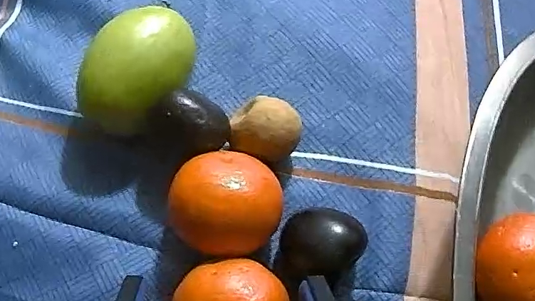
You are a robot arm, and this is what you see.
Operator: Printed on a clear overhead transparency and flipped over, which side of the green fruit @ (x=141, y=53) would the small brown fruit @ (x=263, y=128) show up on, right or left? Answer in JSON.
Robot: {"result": "left"}
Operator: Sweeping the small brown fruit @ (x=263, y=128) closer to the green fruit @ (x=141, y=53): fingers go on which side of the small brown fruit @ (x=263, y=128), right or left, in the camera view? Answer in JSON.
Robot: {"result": "right"}
